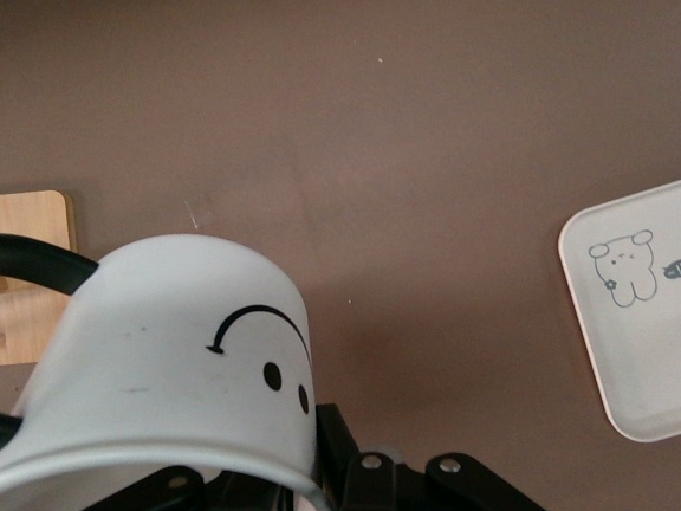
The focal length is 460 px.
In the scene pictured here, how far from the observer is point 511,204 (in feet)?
1.370

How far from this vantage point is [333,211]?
16.75 inches

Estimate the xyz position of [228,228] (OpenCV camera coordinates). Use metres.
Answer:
(-0.105, -0.025, 0.430)

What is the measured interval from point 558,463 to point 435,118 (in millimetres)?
339

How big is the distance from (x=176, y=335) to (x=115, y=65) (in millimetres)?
405

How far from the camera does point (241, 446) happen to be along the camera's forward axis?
110mm

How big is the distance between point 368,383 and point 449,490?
0.332m

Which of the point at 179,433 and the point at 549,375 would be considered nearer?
the point at 179,433

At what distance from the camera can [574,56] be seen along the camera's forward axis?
0.411 m

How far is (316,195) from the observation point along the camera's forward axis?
42.6 cm

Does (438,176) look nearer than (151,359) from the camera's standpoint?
No

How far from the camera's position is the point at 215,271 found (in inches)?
5.69

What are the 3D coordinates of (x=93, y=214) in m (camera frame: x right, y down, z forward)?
(-0.235, -0.039, 0.436)

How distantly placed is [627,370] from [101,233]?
0.508m

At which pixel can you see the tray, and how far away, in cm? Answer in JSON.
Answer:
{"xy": [661, 323], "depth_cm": 41.2}

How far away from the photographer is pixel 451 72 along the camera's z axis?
1.368 ft

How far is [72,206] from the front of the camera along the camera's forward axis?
435 millimetres

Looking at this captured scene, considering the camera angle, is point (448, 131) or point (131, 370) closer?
point (131, 370)
